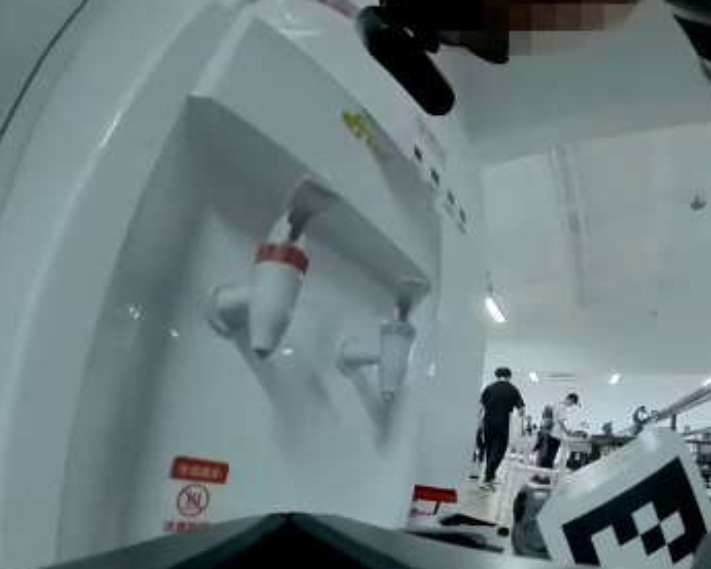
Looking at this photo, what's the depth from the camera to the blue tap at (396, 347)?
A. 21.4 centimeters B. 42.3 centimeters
A. 21.4 centimeters
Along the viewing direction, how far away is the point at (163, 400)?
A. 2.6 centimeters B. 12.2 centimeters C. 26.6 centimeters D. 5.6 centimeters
B. 12.2 centimeters
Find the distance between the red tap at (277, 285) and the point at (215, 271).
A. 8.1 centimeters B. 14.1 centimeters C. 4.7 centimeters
C. 4.7 centimeters
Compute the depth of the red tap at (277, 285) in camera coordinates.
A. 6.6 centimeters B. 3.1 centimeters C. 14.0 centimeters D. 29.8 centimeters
C. 14.0 centimeters
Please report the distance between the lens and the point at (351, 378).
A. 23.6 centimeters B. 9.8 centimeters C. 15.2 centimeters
A. 23.6 centimeters
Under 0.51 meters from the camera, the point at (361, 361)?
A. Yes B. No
A. Yes
